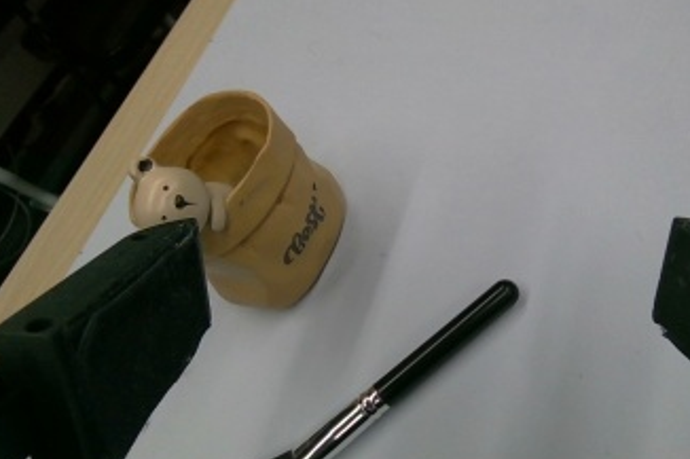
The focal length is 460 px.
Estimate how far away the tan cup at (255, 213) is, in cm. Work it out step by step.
Actual size ≈ 10.2 cm
Opposite edges: (173, 121), (316, 280)
Size in the image = √((316 − 173)² + (280 − 121)²) = 214 px
Depth = focal length × actual size ÷ size in the image = 460 × 10.2 ÷ 214 = 21.9 cm
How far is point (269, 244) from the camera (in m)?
0.20
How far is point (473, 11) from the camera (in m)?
0.29
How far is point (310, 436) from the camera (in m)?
0.21
